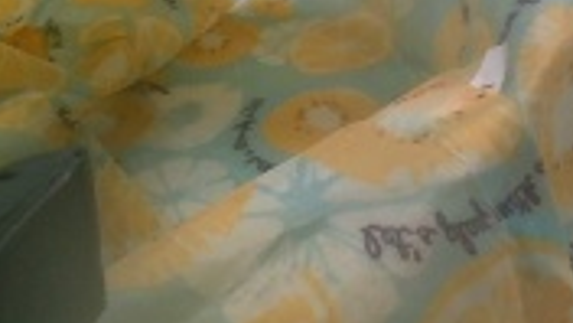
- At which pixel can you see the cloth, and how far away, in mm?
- <307, 161>, 117 millimetres
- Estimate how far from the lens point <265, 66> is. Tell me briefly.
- The camera sees point <265, 66> at a depth of 276 millimetres.
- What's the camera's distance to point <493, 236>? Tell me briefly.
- From the lens, point <493, 236> is about 111 millimetres away.
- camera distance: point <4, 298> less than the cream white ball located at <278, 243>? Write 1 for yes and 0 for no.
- I don't see any cream white ball in this image.
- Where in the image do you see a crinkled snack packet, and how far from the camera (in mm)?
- I don't see any crinkled snack packet in this image.
